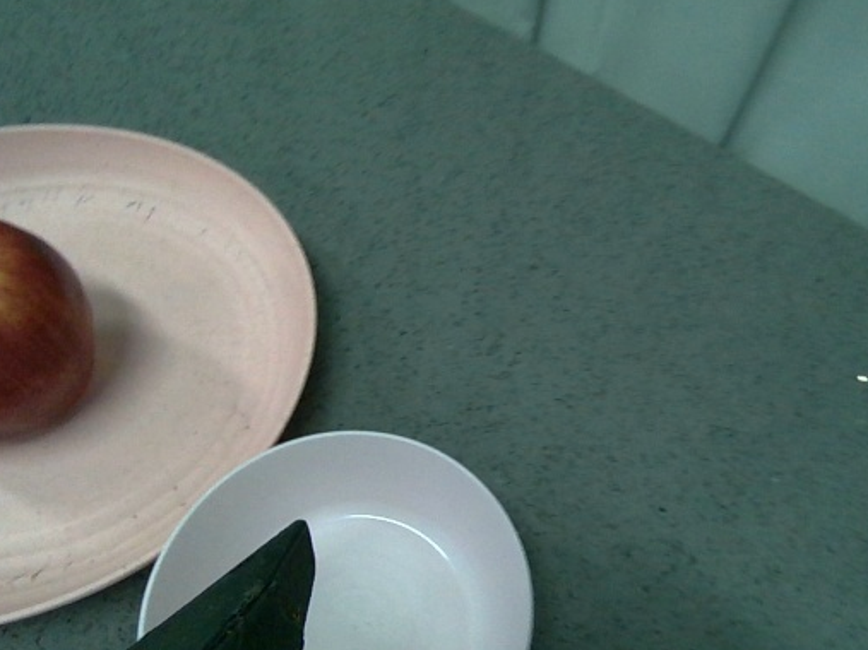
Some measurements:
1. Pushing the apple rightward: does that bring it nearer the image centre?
yes
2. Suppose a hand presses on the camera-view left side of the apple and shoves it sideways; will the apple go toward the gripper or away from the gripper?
toward the gripper
